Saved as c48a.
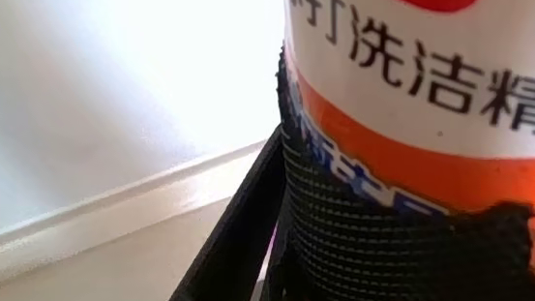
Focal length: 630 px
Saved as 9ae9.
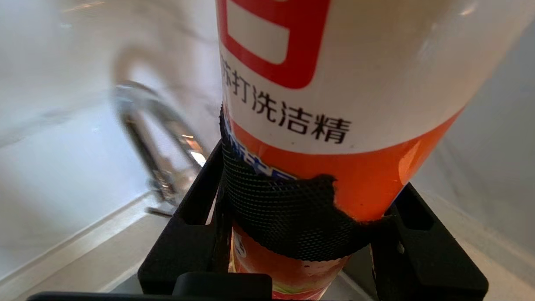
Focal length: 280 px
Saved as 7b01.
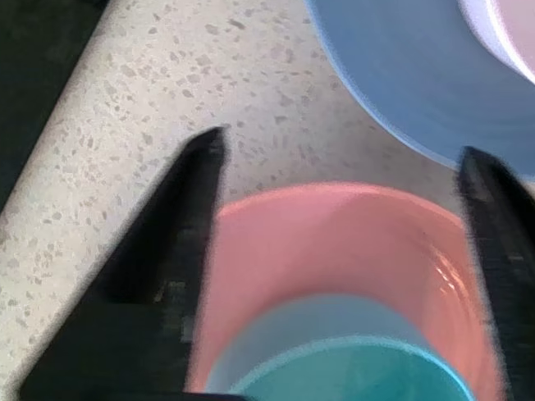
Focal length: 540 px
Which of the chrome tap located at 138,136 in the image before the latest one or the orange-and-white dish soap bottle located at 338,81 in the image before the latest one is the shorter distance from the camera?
Going with the orange-and-white dish soap bottle.
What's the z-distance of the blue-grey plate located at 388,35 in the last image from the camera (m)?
That's 0.190 m.
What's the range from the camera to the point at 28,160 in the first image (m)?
Roughly 0.511 m.
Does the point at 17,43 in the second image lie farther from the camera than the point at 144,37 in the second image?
no
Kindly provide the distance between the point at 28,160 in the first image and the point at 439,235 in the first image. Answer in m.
About 0.482 m.
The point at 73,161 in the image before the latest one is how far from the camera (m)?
I'd say 0.425 m.
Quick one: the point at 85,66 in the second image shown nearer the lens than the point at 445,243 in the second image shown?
no
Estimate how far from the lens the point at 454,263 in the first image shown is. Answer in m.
About 0.070 m.
